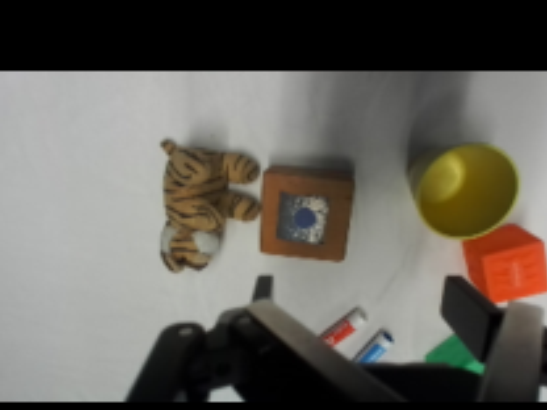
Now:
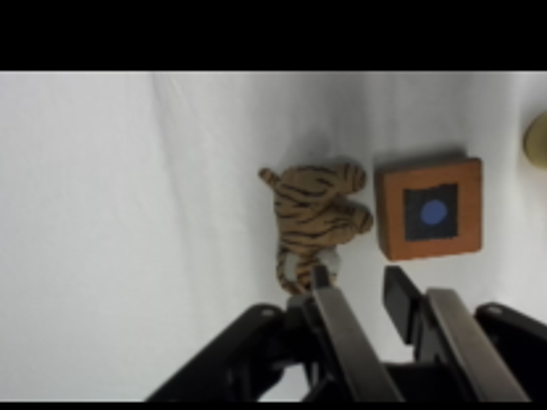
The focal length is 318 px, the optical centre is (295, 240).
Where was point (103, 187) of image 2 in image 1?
[10, 122]
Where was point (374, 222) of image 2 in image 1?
[259, 214]
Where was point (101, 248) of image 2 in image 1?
[4, 179]
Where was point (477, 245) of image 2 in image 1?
[340, 256]
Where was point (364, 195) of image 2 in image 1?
[254, 188]
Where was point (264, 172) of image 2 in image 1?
[166, 143]
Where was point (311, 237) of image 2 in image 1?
[181, 217]
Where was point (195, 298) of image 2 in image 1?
[91, 246]
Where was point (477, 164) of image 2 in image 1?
[350, 184]
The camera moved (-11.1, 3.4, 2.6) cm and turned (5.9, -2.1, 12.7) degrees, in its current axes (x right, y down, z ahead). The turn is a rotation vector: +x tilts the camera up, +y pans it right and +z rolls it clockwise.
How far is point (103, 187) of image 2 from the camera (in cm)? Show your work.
Same point in image 1: (10, 122)
Lens distortion: small
With the camera's turn undone = (10, 122) rotated by (-5.9, 2.1, -12.7) degrees = (22, 221)
Shift in x = 22 - 103 = -81 px
Pixels from centre = 22 - 295 = -273 px
Depth = (focal length * move right - pixels from centre * move ahead) / shift = (318 * (-11.1) - (-273) * 2.6) / (-81) = (-3529.8 - (-709.8)) / (-81) = -2820 / (-81) = 34.8 cm
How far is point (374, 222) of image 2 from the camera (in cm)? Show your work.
Same point in image 1: (259, 214)
Lens distortion: small
With the camera's turn undone = (259, 214) rotated by (-5.9, 2.1, -12.7) degrees = (270, 254)
Shift in x = 270 - 374 = -104 px
Pixels from centre = 270 - 295 = -25 px
Depth = (focal length * move right - pixels from centre * move ahead) / shift = (318 * (-11.1) - (-25) * 2.6) / (-104) = (-3529.8 - (-65)) / (-104) = -3464.8 / (-104) = 33.3 cm
